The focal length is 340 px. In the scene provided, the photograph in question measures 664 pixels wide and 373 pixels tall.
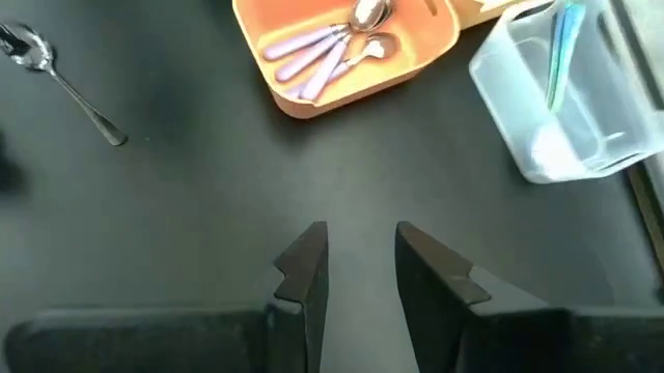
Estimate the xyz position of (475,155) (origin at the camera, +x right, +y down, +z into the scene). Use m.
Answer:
(0.174, -0.037, 0.401)

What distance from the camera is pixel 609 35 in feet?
1.27

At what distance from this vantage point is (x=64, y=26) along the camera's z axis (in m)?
0.38

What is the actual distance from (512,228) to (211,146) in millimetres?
353

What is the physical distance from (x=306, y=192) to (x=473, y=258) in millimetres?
201

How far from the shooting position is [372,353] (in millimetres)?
343

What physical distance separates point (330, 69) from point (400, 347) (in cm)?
31.3

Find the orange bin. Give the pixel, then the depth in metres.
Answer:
(342, 47), 0.395 metres

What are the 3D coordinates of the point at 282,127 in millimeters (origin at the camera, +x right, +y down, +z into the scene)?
(-53, -67, 381)

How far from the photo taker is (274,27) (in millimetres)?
391

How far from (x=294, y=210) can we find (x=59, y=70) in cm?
30.1

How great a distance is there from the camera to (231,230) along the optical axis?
353 millimetres

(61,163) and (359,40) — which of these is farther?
(359,40)

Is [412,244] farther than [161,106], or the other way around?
[161,106]

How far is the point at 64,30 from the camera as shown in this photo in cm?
37.6

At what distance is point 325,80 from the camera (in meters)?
0.38

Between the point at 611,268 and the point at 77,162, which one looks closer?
the point at 77,162

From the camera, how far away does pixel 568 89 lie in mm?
431
